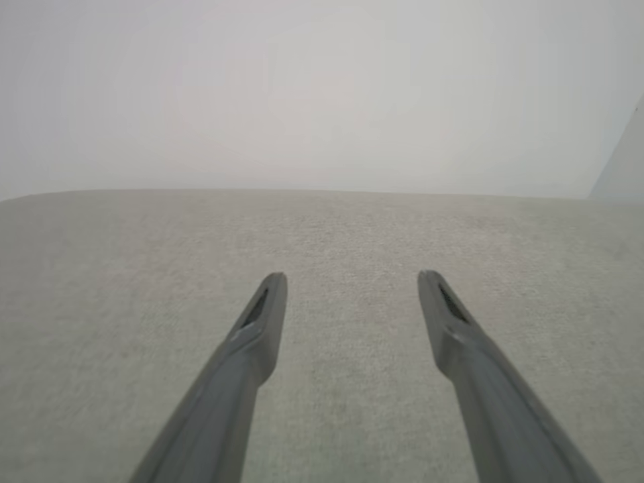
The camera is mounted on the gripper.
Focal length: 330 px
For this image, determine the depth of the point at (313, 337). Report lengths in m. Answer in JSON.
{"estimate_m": 0.222}
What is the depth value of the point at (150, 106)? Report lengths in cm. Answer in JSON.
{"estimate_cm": 51.3}
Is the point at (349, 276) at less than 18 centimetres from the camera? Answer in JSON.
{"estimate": false}
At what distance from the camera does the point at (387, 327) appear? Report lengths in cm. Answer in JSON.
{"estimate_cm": 23.0}
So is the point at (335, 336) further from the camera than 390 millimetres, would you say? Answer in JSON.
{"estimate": false}
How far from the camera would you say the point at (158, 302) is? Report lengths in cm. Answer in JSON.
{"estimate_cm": 24.8}
